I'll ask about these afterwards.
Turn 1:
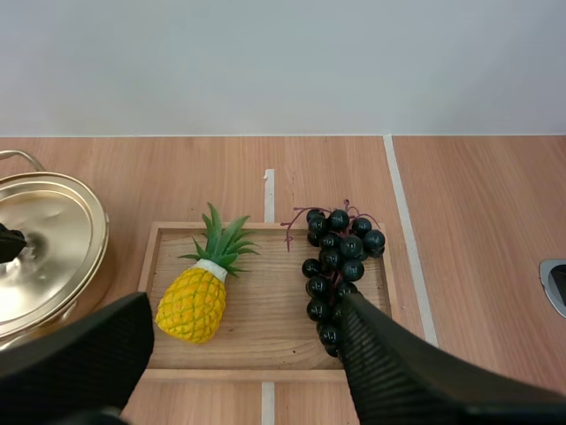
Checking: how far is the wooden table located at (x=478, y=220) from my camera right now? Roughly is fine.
The depth is 16 inches.
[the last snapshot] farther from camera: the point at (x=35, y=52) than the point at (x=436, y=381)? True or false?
True
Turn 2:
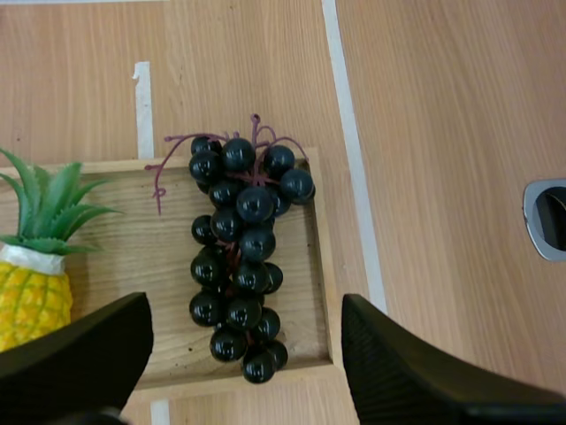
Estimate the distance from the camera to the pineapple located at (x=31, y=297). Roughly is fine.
The depth is 7 inches.
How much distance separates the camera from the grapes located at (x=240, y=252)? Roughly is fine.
Somewhere near 8 inches.
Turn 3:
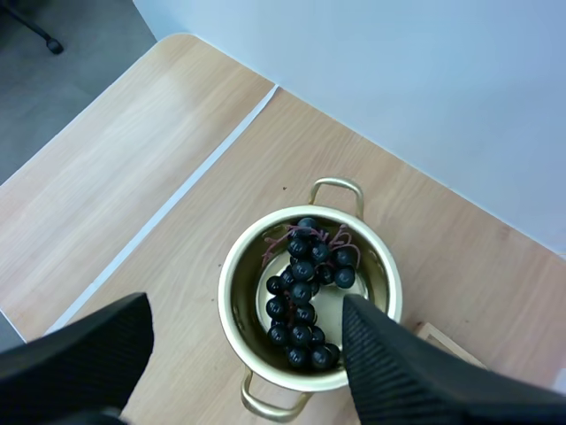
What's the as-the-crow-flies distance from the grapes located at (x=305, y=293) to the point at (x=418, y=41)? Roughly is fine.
The distance is about 8 inches.
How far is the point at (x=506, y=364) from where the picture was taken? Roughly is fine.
12 inches from the camera.
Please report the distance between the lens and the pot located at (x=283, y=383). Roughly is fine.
Roughly 10 inches.
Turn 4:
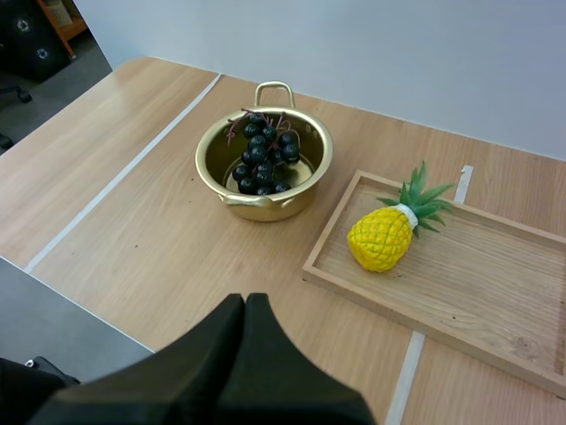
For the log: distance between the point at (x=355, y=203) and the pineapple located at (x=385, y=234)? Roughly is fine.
roughly 4 inches
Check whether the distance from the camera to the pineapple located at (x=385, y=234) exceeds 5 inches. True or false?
True
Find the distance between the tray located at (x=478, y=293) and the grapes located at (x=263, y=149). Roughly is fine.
About 11 inches, straight-line.
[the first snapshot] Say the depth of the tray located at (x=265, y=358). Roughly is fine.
The camera is 13 inches from the tray located at (x=265, y=358).
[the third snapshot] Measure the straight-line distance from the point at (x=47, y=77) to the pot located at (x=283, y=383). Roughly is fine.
66 inches or so.
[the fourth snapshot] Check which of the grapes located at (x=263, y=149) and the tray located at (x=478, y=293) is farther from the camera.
The grapes, I'd say.
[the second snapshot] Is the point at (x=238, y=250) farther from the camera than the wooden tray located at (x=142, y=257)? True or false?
False
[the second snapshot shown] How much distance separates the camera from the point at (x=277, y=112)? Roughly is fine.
11 inches from the camera.
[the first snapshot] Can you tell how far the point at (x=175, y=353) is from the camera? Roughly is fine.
Roughly 13 inches from the viewpoint.
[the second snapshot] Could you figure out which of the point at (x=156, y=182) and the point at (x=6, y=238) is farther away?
The point at (x=156, y=182), by depth.
